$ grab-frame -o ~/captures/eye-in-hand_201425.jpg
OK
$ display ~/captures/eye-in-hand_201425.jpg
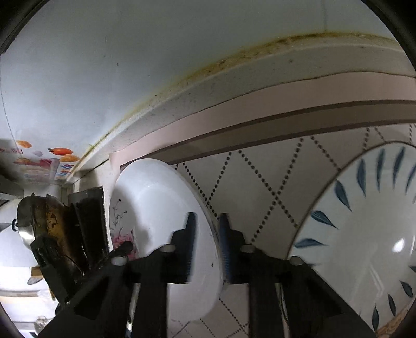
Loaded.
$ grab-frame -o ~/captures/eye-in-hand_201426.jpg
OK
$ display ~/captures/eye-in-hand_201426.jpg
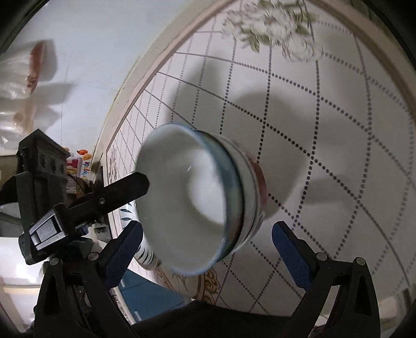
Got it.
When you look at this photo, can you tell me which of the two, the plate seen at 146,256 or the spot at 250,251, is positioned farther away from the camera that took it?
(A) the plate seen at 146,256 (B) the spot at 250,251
A
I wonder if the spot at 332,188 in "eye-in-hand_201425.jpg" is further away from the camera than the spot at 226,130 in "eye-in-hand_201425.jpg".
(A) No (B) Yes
A
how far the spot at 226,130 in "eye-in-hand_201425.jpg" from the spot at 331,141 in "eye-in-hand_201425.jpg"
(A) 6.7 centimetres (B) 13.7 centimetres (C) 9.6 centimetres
C
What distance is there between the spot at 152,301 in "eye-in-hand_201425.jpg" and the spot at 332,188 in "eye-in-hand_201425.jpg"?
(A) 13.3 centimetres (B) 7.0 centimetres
A
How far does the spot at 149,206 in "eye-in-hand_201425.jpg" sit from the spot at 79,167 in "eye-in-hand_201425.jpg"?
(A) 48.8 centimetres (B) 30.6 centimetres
B
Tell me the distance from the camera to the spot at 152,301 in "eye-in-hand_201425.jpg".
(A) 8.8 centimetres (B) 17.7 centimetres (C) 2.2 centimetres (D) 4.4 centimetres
D
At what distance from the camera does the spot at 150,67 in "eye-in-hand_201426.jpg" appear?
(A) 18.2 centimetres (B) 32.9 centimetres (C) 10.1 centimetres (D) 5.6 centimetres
B
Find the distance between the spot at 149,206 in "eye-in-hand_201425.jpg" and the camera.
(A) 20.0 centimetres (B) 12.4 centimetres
A
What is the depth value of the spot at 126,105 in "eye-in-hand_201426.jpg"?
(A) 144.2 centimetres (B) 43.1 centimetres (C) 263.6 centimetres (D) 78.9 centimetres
B
